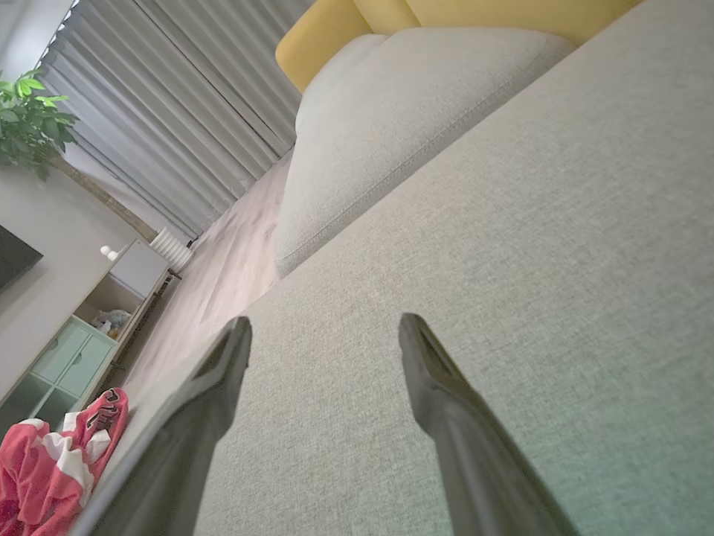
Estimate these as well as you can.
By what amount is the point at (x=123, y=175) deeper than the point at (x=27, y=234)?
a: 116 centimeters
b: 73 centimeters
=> a
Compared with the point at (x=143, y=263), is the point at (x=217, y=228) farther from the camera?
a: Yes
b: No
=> a
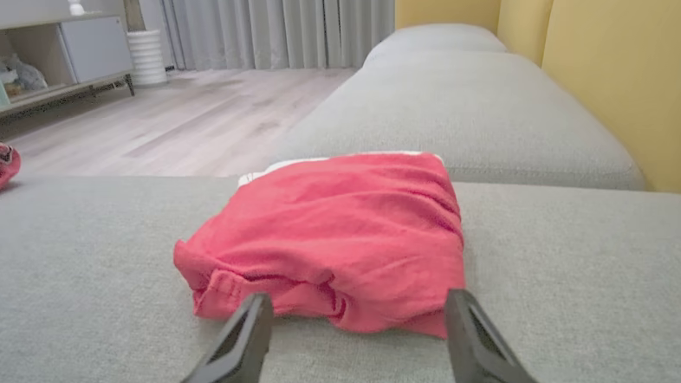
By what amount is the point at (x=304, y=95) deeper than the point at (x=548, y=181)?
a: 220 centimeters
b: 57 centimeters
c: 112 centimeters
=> a
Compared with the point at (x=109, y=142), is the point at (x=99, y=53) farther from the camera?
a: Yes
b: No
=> a
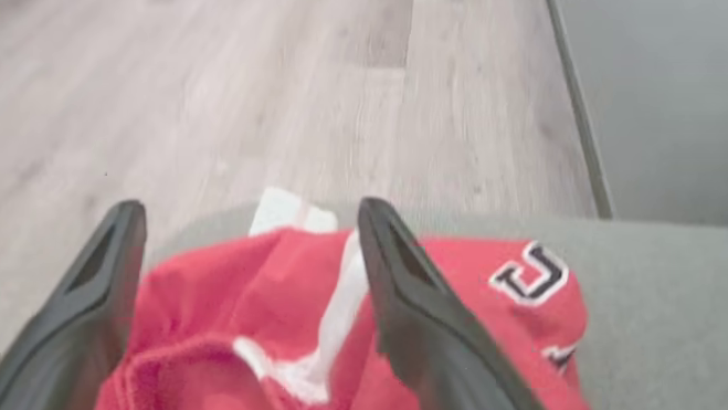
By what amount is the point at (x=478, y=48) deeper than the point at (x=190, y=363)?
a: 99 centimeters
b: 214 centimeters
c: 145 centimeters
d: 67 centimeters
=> a
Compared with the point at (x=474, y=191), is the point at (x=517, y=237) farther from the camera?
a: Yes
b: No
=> b
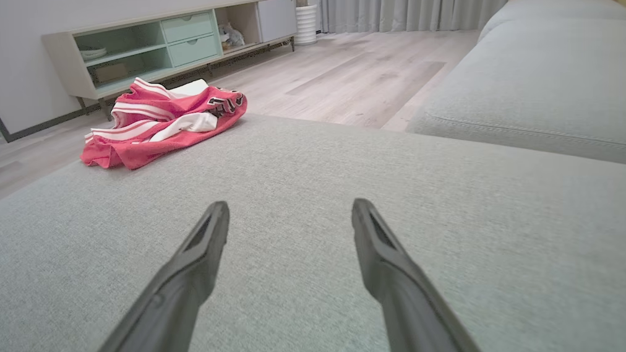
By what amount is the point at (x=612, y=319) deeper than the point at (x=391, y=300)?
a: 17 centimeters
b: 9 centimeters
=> b
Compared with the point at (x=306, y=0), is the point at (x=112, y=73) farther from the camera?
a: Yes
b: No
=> b
